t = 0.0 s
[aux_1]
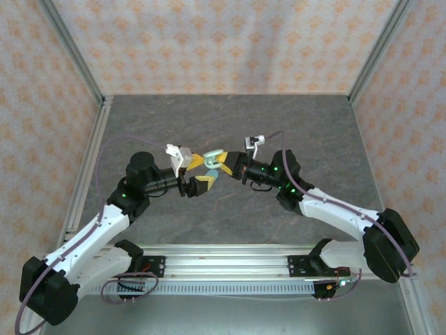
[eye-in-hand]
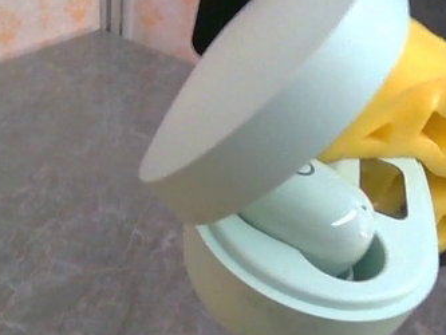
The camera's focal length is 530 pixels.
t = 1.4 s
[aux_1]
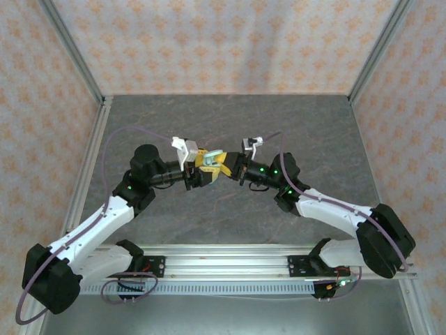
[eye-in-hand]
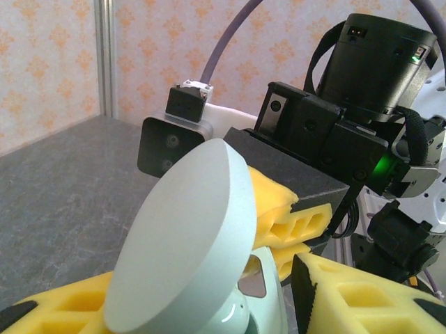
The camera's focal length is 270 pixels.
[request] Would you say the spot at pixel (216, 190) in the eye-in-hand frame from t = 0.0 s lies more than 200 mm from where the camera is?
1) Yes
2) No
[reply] 2) No
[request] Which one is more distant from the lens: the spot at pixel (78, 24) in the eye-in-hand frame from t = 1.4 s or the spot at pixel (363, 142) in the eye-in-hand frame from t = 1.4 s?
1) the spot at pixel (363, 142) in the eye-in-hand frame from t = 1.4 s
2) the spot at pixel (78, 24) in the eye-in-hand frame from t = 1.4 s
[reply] 2) the spot at pixel (78, 24) in the eye-in-hand frame from t = 1.4 s
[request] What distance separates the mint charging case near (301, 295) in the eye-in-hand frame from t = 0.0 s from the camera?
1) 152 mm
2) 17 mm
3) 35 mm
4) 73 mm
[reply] 4) 73 mm
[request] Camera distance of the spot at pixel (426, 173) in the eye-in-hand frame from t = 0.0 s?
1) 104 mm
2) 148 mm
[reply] 1) 104 mm
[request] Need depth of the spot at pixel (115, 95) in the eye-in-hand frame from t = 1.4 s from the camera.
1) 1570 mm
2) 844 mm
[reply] 2) 844 mm
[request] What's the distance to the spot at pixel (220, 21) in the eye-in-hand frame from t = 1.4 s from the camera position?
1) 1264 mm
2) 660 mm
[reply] 2) 660 mm
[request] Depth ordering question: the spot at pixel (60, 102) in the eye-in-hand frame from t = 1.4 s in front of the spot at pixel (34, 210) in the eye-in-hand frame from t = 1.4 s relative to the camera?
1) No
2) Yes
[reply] 1) No
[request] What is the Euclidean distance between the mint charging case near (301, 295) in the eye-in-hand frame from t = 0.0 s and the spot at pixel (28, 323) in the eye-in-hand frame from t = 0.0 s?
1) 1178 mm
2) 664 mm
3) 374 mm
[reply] 3) 374 mm
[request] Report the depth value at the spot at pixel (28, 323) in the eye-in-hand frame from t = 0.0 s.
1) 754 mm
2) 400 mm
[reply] 2) 400 mm
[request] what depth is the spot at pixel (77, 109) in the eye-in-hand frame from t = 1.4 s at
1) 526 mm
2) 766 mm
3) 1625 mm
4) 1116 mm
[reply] 2) 766 mm
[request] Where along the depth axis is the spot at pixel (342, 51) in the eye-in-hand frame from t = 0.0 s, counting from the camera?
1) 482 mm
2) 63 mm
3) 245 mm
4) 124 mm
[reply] 2) 63 mm
